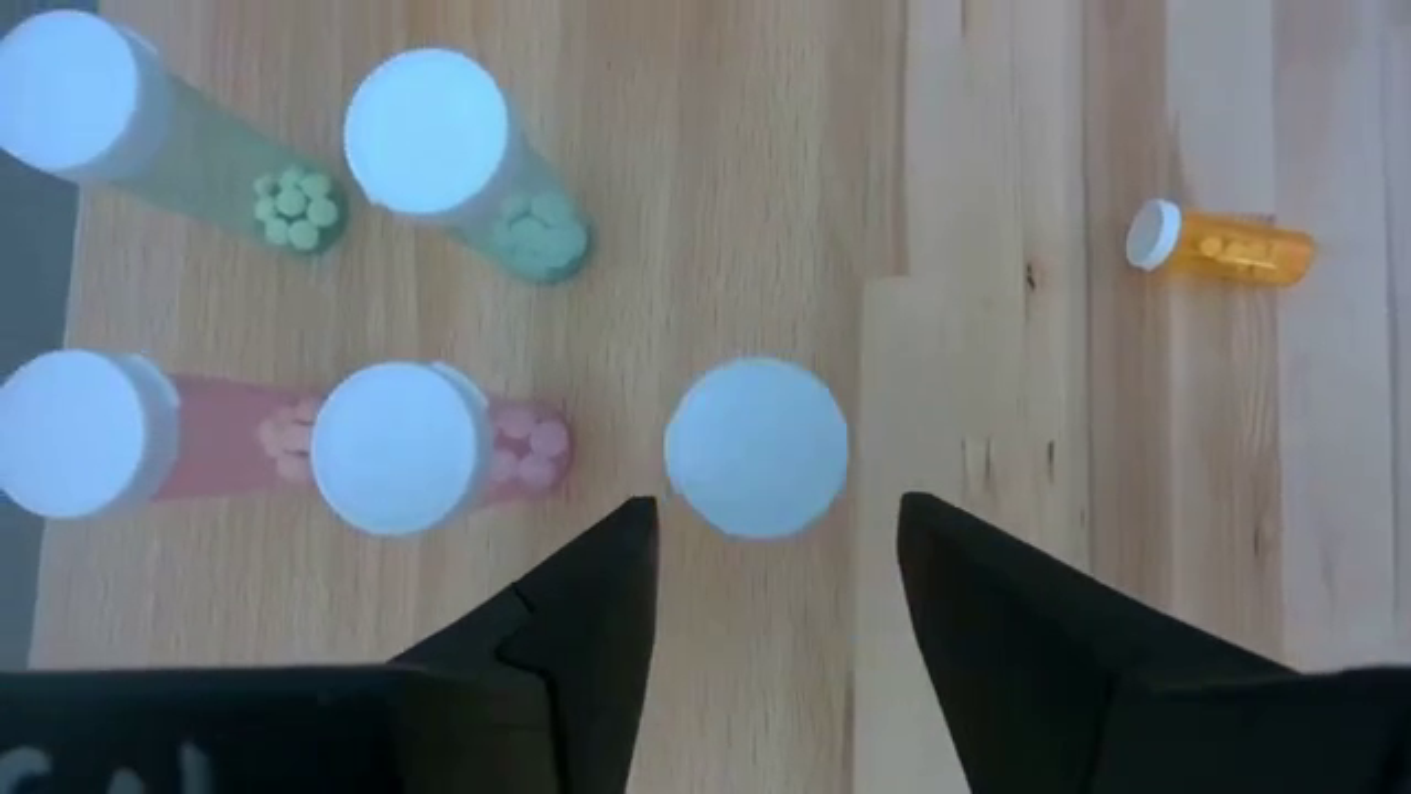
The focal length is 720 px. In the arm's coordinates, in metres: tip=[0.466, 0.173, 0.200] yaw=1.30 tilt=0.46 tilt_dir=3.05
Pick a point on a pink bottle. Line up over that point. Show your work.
Pink bottle: pixel (759, 448)
Going straight down, the gripper lands at: (778, 528)
Offset right in the image ≈ -0.002 m
Offset up in the image ≈ 0.012 m
Image right, in the arm's axes = (cos(yaw), sin(yaw)) = (cos(1.30), sin(1.30)) = (0.267, 0.964)
Image up, in the arm's axes = (-sin(yaw), cos(yaw)) = (-0.964, 0.267)
Move = offset right * image right + offset up * image up = -0.002 * (0.267, 0.964) + 0.012 * (-0.964, 0.267) = (-0.012, 0.001) m
Goal = tip + move = (0.466, 0.173) + (-0.012, 0.001) = (0.454, 0.174) m
Length of the move = sqrt((-0.012)^2 + 0.001^2) = 0.012 m
Lined up already (within 0.02 m)? 0.012 < 0.02, so yes
